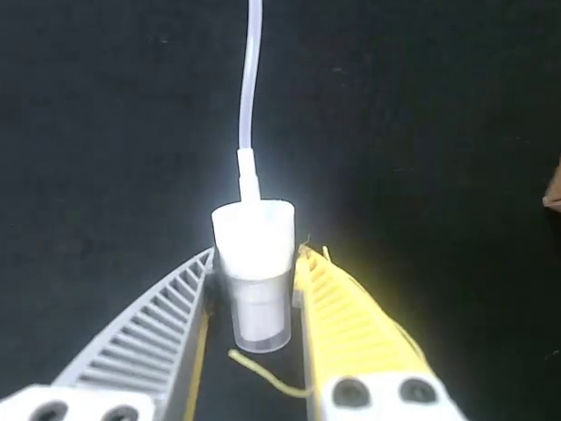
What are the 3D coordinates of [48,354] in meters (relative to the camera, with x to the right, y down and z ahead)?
(-0.115, 0.071, 0.204)

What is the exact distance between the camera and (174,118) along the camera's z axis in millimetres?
207

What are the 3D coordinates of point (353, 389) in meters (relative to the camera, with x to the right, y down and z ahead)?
(0.014, 0.034, 0.079)

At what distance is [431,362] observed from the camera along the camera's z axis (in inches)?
7.48

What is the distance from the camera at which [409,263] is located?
194 mm

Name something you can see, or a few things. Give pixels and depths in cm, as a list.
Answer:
- box (560, 182): 18.4 cm

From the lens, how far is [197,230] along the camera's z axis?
20.2cm

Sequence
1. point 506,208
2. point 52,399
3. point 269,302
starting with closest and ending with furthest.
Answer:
point 52,399, point 269,302, point 506,208

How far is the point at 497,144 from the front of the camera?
0.19 meters

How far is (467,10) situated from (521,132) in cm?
6.4

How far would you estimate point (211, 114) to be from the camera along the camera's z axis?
0.20 m

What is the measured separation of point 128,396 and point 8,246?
17.9 centimetres

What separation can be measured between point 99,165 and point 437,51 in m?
0.17

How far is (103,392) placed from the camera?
2.89 inches

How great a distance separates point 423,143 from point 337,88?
4.9 cm

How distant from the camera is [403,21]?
0.20 metres

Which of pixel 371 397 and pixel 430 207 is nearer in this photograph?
pixel 371 397

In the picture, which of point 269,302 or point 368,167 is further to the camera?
point 368,167
